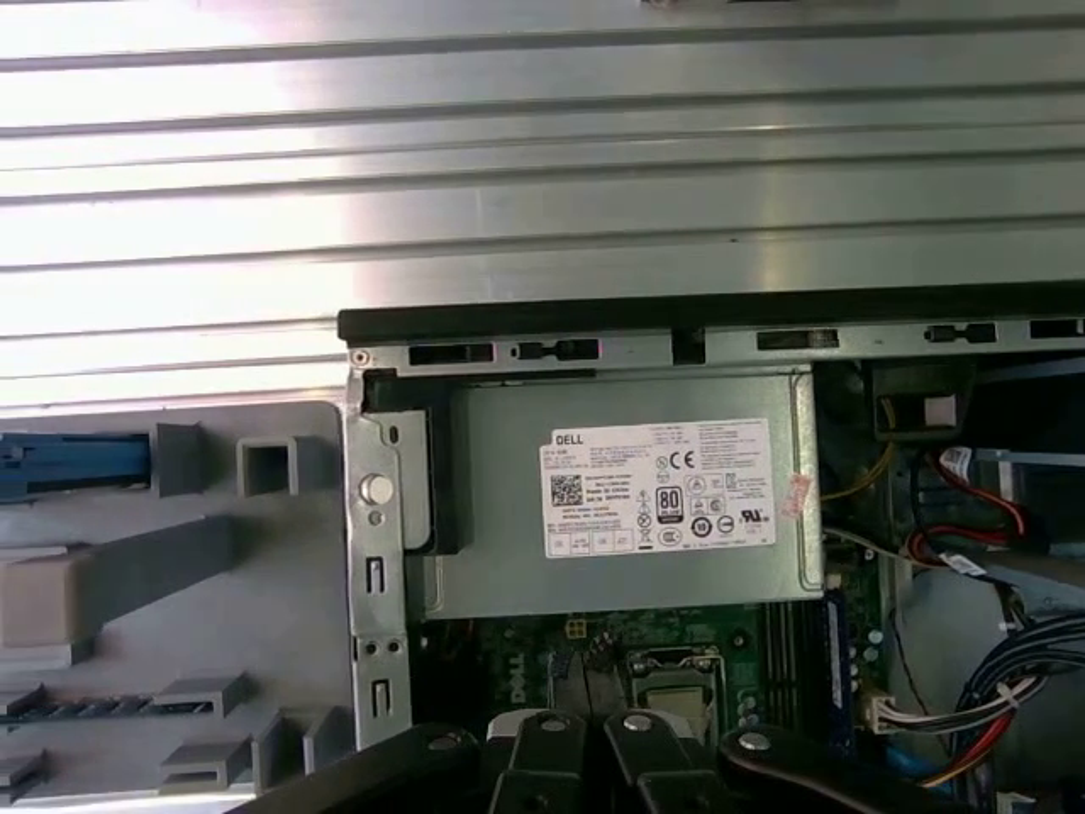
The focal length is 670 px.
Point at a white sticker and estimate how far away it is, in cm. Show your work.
Position in the image: (628, 492)
Endpoints: (542, 495), (771, 481)
Apparent size = sqrt((771 - 542)^2 + (495 - 481)^2) = 229 px
True size: about 7.6 cm
Depth = focal length * true size / apparent size = 670 * 7.6 / 229 = 22.2 cm
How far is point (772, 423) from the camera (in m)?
0.224
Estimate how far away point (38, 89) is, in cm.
38.0
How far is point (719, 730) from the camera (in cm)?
35.6
